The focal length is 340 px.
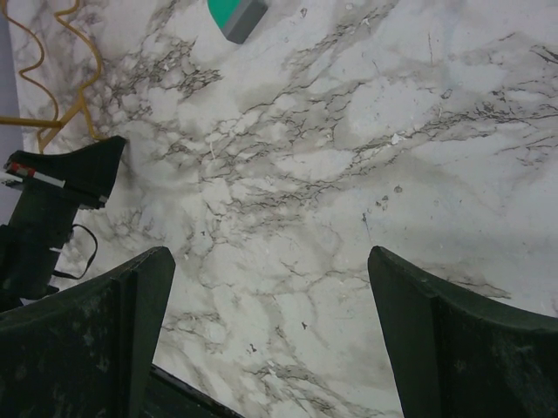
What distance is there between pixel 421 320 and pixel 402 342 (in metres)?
0.02

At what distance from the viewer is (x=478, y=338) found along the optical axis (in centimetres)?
6.5

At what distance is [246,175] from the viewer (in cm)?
34.2

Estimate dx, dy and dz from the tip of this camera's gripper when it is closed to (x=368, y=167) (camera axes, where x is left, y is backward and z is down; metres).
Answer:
(-0.074, -0.119, -0.054)

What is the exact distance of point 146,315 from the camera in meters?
0.12

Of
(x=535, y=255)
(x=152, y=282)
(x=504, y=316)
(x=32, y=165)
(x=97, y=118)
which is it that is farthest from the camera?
(x=97, y=118)

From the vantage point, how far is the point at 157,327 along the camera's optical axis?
0.13 metres

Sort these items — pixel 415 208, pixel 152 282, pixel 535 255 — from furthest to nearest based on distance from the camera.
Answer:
pixel 415 208 → pixel 535 255 → pixel 152 282

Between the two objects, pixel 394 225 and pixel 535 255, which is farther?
pixel 394 225

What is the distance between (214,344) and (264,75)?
1.002 feet

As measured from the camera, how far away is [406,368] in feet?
0.34

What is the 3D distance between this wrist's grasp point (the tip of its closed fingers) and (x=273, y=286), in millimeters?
200

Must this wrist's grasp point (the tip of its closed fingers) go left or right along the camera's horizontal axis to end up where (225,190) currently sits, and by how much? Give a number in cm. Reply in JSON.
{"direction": "left", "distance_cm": 5.4}

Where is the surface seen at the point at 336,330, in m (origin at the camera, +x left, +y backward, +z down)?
(-0.049, -0.305, 0.107)

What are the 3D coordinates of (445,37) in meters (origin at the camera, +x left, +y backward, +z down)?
(-0.110, -0.225, -0.117)

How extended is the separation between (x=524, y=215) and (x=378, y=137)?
0.360 feet

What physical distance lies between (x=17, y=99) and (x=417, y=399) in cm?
86.8

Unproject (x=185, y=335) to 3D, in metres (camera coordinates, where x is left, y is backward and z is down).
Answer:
(0.124, -0.438, 0.160)

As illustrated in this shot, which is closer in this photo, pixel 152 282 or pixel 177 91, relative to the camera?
pixel 152 282

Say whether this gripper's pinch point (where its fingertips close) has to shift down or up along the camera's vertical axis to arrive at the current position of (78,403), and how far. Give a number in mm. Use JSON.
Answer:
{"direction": "down", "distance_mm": 27}

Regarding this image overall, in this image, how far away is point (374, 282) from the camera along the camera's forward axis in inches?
5.52

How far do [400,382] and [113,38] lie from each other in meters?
0.51

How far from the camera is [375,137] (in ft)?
0.86

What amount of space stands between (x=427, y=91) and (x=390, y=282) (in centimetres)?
17.2

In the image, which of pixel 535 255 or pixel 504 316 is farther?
pixel 535 255

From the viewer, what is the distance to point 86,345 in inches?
3.34

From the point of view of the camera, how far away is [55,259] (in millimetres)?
377
